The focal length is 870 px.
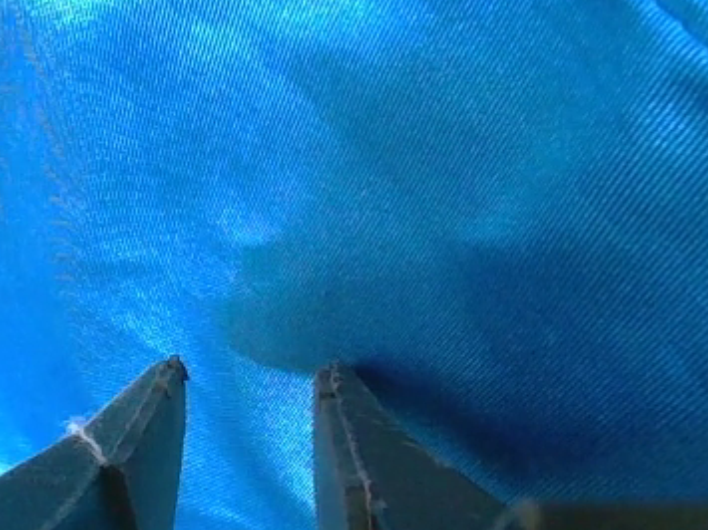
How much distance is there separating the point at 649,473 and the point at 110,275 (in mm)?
105

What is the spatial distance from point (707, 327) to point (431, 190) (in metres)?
0.039

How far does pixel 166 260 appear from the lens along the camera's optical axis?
159 millimetres

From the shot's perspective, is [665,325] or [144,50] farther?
[144,50]

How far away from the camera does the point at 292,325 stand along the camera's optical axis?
0.148m

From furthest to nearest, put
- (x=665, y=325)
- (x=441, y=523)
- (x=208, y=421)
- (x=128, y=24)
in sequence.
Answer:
(x=208, y=421) > (x=128, y=24) > (x=665, y=325) > (x=441, y=523)

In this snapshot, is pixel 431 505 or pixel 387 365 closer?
pixel 431 505

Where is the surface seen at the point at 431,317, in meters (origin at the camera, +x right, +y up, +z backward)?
(0.011, -0.008, -0.130)

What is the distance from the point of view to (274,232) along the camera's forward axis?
141 mm

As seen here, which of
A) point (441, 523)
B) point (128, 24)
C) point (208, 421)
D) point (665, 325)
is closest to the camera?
point (441, 523)

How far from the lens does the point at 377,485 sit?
0.089 metres

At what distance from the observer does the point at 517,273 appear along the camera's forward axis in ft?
0.383

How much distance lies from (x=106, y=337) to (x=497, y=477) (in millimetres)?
88

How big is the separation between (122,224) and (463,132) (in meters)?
0.074

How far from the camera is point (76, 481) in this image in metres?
0.088

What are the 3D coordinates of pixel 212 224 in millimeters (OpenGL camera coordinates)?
(-25, 7, -148)

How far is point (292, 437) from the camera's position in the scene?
16.2 cm

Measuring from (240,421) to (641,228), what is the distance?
0.094 meters

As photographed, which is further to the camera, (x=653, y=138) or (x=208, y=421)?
(x=208, y=421)

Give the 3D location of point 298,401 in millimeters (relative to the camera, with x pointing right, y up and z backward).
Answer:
(-10, -25, -157)

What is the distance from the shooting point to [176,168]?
0.145 m

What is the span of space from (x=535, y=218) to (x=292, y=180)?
0.040 meters

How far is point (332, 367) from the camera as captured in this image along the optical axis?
5.42 inches
